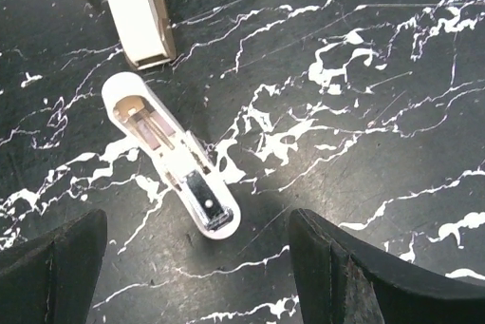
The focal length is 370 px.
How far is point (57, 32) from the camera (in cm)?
25.6
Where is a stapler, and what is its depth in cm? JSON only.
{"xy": [134, 107], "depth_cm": 17.7}
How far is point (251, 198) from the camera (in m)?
0.231
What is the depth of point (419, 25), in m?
0.223
